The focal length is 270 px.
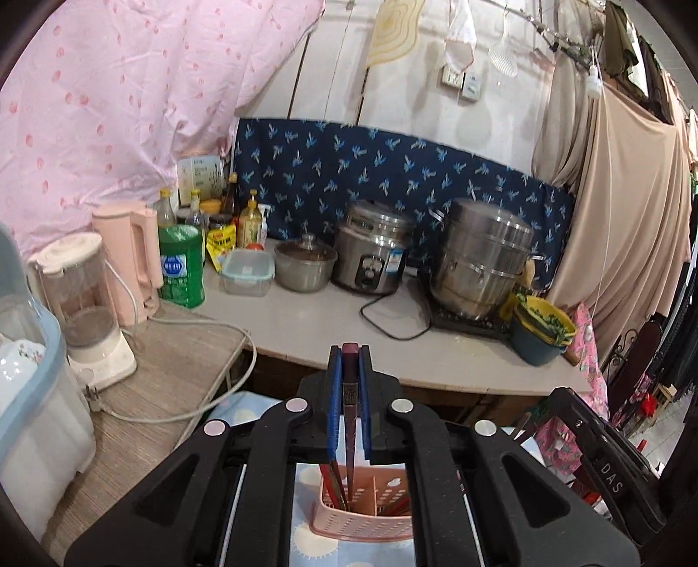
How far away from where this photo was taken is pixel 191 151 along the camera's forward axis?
2.379 ft

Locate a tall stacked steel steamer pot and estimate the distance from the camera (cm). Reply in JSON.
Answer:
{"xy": [481, 257], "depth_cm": 65.2}

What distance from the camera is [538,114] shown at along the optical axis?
0.819 m

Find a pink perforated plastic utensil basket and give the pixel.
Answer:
(370,521)

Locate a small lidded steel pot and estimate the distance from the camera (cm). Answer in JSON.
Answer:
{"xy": [306, 262], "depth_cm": 72.8}

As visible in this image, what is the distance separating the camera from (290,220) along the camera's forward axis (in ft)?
3.550

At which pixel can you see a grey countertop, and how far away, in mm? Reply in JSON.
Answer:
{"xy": [323, 323], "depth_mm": 666}

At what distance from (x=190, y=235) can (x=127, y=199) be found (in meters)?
0.227

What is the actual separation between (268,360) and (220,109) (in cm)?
80.7

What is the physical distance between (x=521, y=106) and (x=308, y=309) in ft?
4.058

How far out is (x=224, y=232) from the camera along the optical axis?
2.545 ft

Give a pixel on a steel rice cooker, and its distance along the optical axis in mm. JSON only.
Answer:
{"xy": [370, 253], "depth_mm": 759}

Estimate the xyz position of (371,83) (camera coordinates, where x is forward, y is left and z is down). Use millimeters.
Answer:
(861, -89, -804)

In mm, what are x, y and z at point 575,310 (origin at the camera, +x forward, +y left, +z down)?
(869, -997, 122)

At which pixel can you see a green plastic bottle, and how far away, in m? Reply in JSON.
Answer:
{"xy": [181, 266], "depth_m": 0.515}

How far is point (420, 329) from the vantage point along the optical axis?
2.386 ft

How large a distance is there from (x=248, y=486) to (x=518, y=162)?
131.7 cm

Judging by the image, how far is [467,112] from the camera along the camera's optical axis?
0.873m

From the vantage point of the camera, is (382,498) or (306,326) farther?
(306,326)

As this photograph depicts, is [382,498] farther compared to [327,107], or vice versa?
[327,107]

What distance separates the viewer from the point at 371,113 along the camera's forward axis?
3.014 ft

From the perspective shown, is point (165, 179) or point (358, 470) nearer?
point (358, 470)

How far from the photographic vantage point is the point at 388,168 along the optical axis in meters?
0.908
